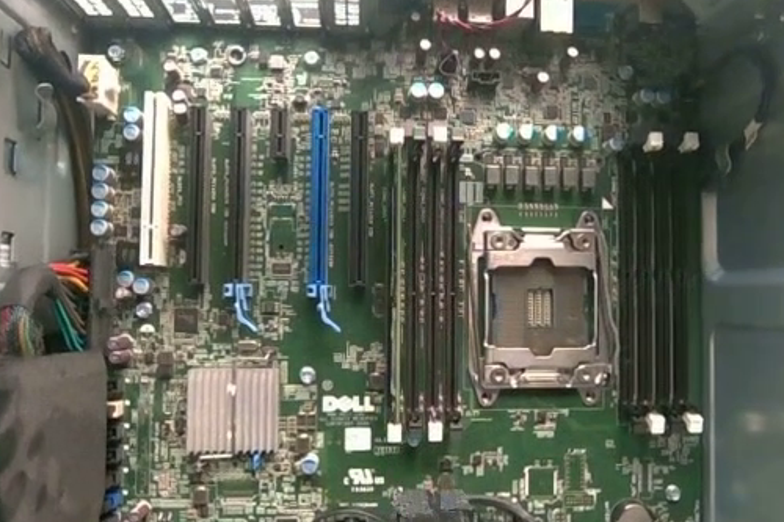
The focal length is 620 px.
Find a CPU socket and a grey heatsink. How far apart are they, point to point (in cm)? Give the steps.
CPU socket: at (537, 326), depth: about 33.1 cm
Grey heatsink: at (234, 402), depth: about 31.2 cm
Offset across the image: about 16.1 cm
Depth offset = 33.1 - 31.2 = 1.9 cm
Straight-line distance = sqrt(offset across the image^2 + depth offset^2) = sqrt(16.1^2 + 1.9^2) = 16.2 cm
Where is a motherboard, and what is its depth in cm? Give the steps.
Pixel: (388, 259)
Edges: (115, 302), (693, 291)
Size in pixels = sqrt((693 - 115)^2 + (302 - 291)^2) = 578 px
Real size: about 31.0 cm
Distance from the camera = focal length * real size / size in pixels = 620 * 31.0 / 578 = 33.3 cm
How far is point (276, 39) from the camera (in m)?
0.329
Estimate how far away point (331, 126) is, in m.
0.330
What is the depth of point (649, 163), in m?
0.340
